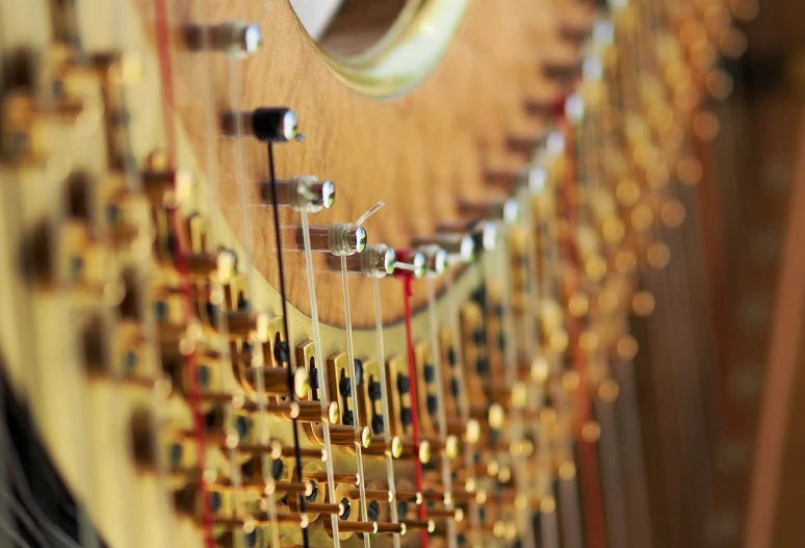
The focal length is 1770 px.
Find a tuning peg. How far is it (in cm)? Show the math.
Position in the image: (263, 125)
Edge pixels: (222, 122), (297, 126)
Span in the image = √((297 - 222)² + (126 - 122)²) = 75 px
Actual span ≈ 2.1 cm
Depth = focal length · actual span / span in the image = 1770 · 2.1 / 75 = 49.6 cm
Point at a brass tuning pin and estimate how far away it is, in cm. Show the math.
Position in the image: (300, 193)
Edge pixels: (260, 191), (334, 194)
Span in the image = √((334 - 260)² + (194 - 191)²) = 74 px
Actual span ≈ 2.0 cm
Depth = focal length · actual span / span in the image = 1770 · 2.0 / 74 = 47.8 cm
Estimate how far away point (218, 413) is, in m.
0.461
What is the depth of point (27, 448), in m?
0.391
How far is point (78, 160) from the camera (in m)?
0.403
